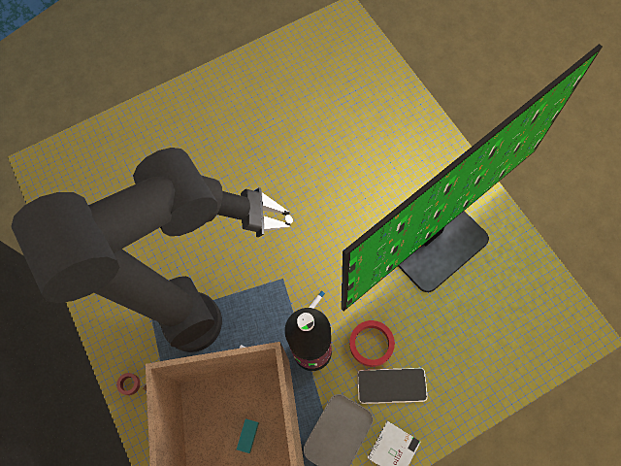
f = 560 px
Along the viewing direction, how far away is the box at pixel 393,447, in cm? Spell it out. one hundred eighteen centimetres
Compared to the monitor at pixel 452,200, how much farther from the lens is pixel 479,116, in cm? Spell it out. one hundred forty-four centimetres
What's the camera's distance to the phone at pixel 392,385, in cm? Spell it out. one hundred twenty-five centimetres
I wonder if pixel 212,451 is further away from the camera than pixel 456,460. no
depth from camera for the block at pixel 247,436
Use cm. Spell it out. one hundred twenty-one centimetres
